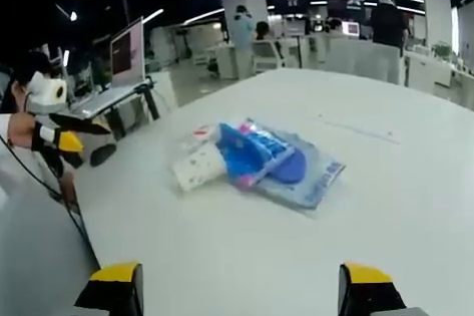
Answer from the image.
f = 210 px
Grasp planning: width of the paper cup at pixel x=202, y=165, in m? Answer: 0.053 metres
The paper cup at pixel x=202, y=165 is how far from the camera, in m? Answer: 0.348 metres
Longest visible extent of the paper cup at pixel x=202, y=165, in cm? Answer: 8.2 centimetres
